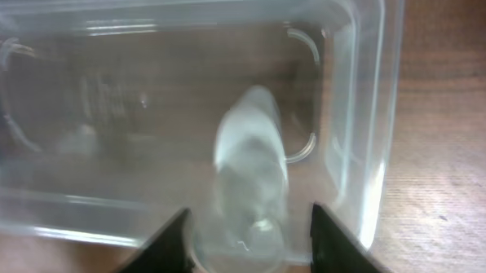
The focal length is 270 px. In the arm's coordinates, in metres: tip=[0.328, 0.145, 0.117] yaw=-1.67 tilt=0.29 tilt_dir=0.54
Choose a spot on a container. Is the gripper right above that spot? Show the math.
Container: pixel (125, 58)
Spot straight below the gripper: (267, 138)
Offset right in the picture ≈ -0.121 m
Offset up in the picture ≈ 0.064 m
Picture right, in the arm's axes = (cos(yaw), sin(yaw)) = (cos(-1.67), sin(-1.67)) = (-0.099, -0.995)
Picture up, in the arm's axes = (-sin(yaw), cos(yaw)) = (0.995, -0.099)
Move = offset right * picture right + offset up * picture up = -0.121 * (-0.099, -0.995) + 0.064 * (0.995, -0.099) = (0.076, 0.114) m
Goal = tip + move = (0.328, 0.145) + (0.076, 0.114) = (0.404, 0.259) m
Length of the move = sqrt(0.076^2 + 0.114^2) = 0.137 m
Lined up (within 0.02 m)? 0.137 >= 0.02, so no
